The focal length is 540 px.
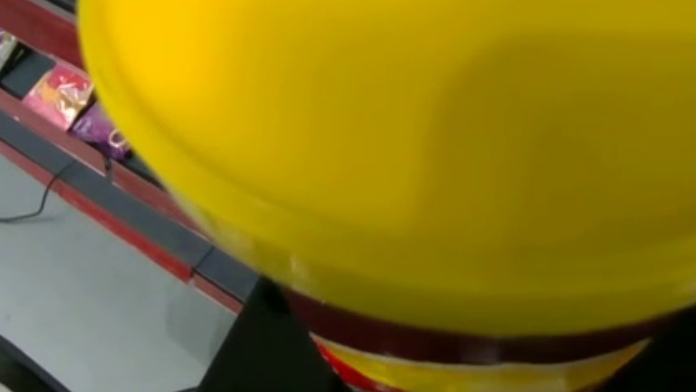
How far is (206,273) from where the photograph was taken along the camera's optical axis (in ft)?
3.940

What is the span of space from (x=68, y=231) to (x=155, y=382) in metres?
0.431

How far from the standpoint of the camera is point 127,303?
128.7 centimetres

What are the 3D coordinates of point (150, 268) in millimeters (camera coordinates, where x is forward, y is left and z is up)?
(1301, 438, -162)

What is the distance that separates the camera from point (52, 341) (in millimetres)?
1295

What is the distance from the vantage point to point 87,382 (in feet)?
4.096

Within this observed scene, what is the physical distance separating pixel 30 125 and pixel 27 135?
1.788 feet

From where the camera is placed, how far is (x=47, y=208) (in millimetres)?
1417

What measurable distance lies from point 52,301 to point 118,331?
0.185 meters

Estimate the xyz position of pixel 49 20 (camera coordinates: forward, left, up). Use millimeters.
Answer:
(416, 213, 127)

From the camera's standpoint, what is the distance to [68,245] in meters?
1.368

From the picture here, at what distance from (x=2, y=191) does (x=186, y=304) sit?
596 millimetres

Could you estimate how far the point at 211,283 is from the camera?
1.195 metres

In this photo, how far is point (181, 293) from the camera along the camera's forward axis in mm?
1265

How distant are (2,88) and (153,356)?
1.986ft

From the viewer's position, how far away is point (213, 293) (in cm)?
119.0

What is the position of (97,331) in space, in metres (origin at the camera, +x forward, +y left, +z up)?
(1.280, 0.539, -0.293)
